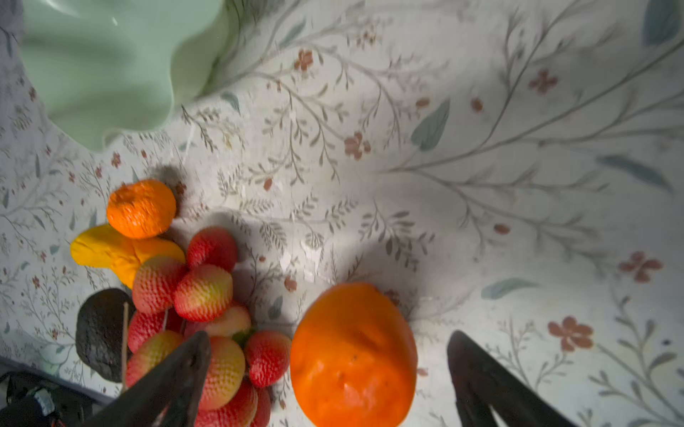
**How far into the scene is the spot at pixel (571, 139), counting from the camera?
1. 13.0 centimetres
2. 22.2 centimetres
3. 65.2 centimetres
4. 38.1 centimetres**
1.

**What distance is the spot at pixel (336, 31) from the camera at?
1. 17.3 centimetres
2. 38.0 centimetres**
1.

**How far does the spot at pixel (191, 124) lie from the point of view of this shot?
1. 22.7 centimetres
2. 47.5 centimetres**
1.

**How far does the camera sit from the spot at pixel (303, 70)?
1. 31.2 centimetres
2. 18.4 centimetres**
2.

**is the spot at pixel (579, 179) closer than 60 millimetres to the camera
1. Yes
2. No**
2.

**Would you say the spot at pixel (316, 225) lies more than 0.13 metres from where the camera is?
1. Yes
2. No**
1.

